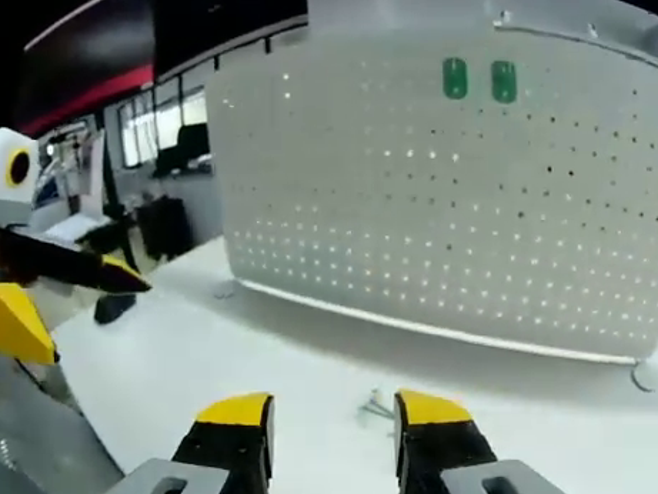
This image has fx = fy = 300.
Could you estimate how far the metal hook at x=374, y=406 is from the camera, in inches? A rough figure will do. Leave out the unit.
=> 11
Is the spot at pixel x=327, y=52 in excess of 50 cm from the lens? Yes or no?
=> No
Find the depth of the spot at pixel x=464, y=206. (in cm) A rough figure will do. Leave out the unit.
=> 30
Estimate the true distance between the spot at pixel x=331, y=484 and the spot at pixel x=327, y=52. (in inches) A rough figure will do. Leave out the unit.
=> 18
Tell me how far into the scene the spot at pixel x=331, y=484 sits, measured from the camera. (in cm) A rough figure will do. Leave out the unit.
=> 20
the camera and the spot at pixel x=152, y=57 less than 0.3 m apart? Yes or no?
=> No
